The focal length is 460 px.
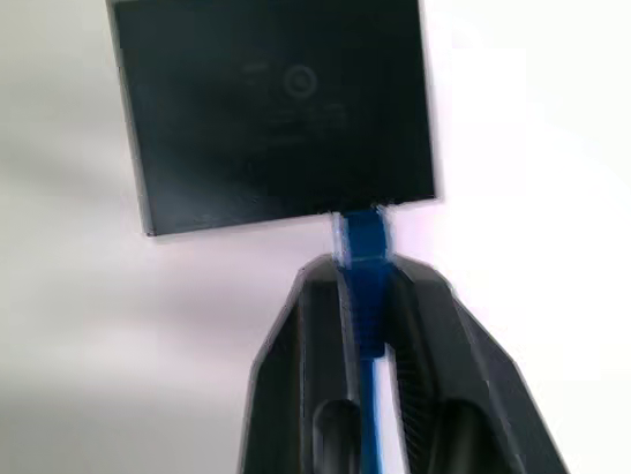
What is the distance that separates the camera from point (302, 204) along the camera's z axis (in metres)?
0.08

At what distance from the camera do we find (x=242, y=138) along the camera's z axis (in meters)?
0.08

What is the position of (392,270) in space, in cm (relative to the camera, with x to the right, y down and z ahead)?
(1.4, 0.6, 8.5)

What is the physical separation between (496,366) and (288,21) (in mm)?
64

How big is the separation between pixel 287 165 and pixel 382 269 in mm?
26

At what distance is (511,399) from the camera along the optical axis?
0.06 m

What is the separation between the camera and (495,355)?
0.07 metres

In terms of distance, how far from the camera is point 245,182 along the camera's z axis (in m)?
0.08

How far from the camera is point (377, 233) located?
0.08m

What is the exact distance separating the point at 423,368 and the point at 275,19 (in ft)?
0.20

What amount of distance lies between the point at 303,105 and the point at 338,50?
0.01 meters

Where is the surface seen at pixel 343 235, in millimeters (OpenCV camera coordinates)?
(5, 0, 86)

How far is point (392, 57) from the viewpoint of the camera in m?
0.08

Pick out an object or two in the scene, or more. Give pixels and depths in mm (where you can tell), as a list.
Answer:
- blue Ethernet cable [365,257]
- small black box [275,100]: 79 mm

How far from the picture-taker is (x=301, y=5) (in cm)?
7.8
